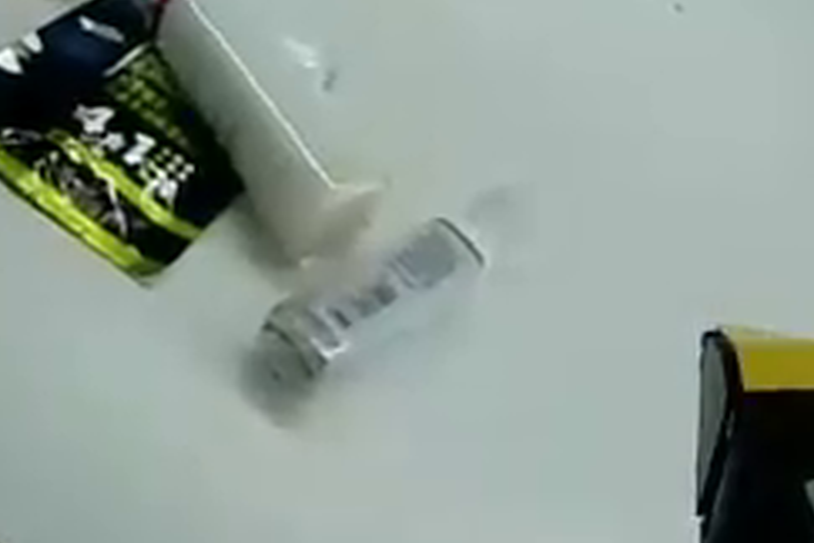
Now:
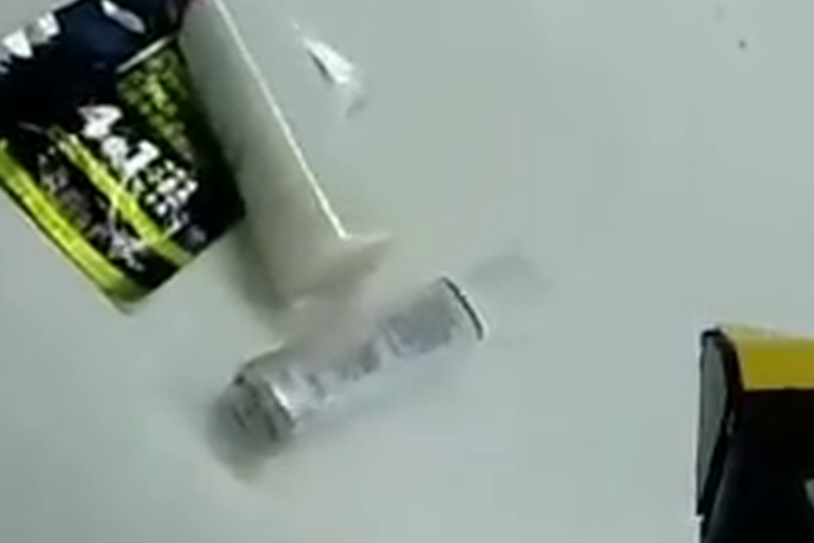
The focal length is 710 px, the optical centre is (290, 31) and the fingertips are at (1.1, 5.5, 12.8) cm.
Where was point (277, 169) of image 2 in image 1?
[269, 144]
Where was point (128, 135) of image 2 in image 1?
[124, 130]
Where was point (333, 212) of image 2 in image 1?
[324, 172]
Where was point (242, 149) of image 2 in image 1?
[233, 131]
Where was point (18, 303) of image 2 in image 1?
[39, 288]
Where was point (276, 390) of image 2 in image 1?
[305, 332]
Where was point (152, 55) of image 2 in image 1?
[134, 59]
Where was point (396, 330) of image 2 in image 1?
[404, 264]
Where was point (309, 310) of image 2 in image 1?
[315, 267]
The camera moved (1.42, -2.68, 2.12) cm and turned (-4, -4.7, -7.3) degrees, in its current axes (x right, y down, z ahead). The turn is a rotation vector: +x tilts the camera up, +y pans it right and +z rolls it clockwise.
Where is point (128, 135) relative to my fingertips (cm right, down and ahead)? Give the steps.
Same point in image 1: (124, 130)
Lens distortion: small
Without the rotation = (124, 130) rotated by (4, 4.7, 7.3) degrees = (177, 61)
Shift in y = 61 - 135 = -74 px
Pixels from centre = 61 - 31 = 30 px
Depth = (focal length * move down - pixels from centre * move ahead) / shift = (710 * (-2.68) - 30 * 2.12) / (-74) = (-1902.8 - 63.6) / (-74) = -1966.4 / (-74) = 26.6 cm
Right of the camera ~ -6.2 cm
Down from the camera ~ 4.0 cm
From the fingertips = (right, down, depth) - fingertips = (-6.2, 4.0, 26.6) - (1.1, 5.5, 12.8) = (-7.3, -1.5, 13.8) cm
Between the fingers? no
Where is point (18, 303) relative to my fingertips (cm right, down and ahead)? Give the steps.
Same point in image 1: (39, 288)
Lens distortion: too large to triangulate
Depth by eye ~ 20.5 cm
Right of the camera ~ -8.8 cm
Down from the camera ~ 8.8 cm
From the fingertips = (right, down, depth) - fingertips = (-8.8, 8.8, 20.5) - (1.1, 5.5, 12.8) = (-9.9, 3.3, 7.7) cm
Between the fingers? no
